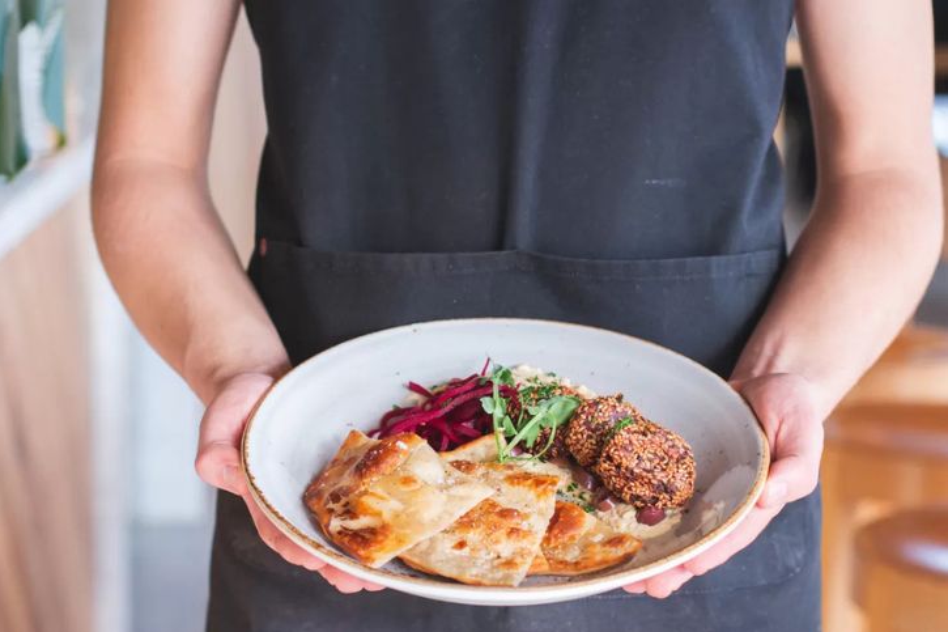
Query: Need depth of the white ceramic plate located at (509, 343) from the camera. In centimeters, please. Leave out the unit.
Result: 104.8
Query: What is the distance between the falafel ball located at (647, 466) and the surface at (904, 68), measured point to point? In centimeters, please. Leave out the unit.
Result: 28.9
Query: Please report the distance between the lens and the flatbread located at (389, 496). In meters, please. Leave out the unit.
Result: 0.951
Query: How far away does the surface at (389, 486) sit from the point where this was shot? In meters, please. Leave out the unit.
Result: 0.960
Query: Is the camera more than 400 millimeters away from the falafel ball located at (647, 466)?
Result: yes
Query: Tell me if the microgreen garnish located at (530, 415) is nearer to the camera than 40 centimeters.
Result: no
